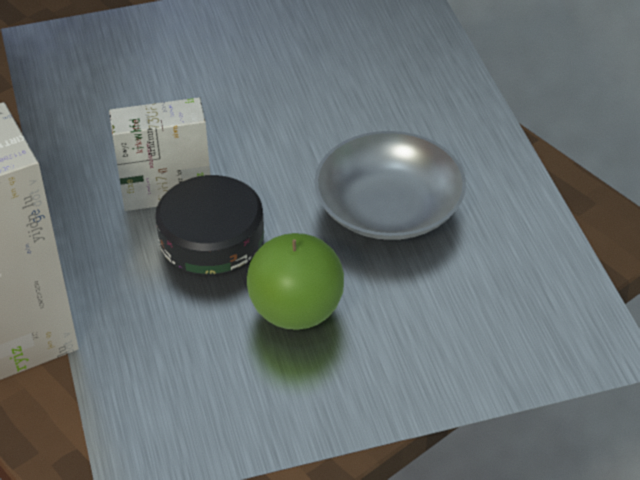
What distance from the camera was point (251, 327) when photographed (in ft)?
3.450

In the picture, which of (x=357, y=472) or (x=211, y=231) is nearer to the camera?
(x=357, y=472)

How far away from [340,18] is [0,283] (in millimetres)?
497

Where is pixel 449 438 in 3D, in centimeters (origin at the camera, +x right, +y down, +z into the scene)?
(16.1, 24.7, 172.2)

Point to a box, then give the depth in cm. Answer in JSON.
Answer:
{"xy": [158, 148], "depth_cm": 109.7}

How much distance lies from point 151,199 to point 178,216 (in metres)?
0.059

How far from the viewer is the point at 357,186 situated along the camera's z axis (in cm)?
115.1

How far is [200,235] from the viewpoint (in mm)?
1071

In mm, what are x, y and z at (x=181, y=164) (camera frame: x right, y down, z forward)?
(-112, -61, 1114)

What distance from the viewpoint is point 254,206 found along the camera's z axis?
3.583 ft

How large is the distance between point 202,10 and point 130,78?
4.62 inches

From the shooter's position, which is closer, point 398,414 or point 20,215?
point 20,215

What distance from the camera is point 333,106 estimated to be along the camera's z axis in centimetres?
122.8

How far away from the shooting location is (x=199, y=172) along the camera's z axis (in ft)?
3.688

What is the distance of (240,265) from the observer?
108.8 centimetres

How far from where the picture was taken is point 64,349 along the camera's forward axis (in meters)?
1.030

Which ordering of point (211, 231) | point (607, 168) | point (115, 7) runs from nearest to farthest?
point (211, 231)
point (115, 7)
point (607, 168)

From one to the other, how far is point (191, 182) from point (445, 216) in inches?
8.08
